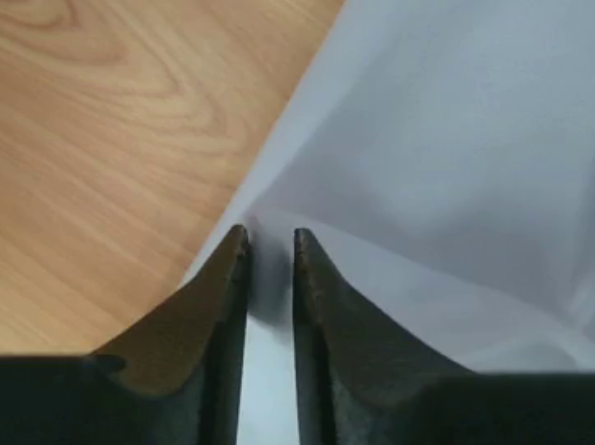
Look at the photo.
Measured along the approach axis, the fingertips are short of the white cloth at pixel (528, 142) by 4 centimeters.
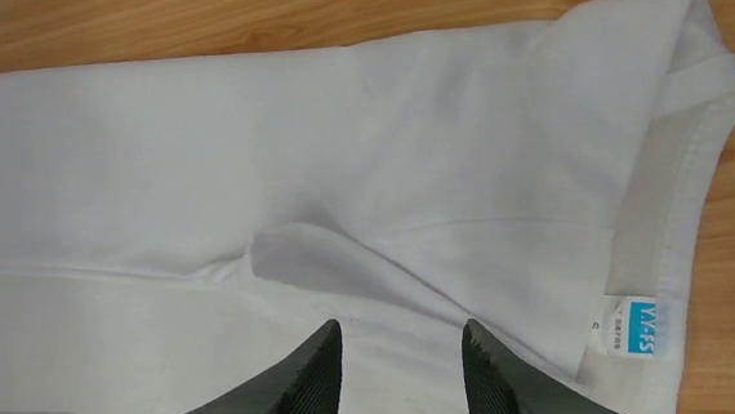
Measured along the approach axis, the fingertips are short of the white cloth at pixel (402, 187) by 9 centimeters.
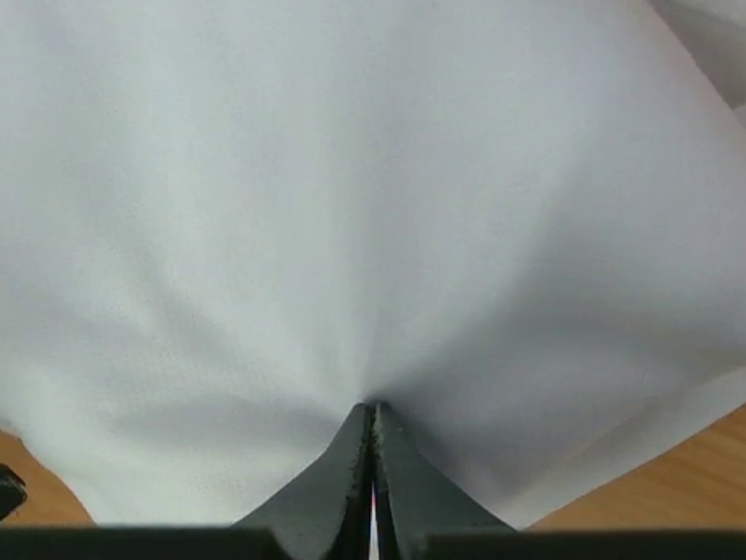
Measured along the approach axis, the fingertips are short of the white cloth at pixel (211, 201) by 4 centimeters.
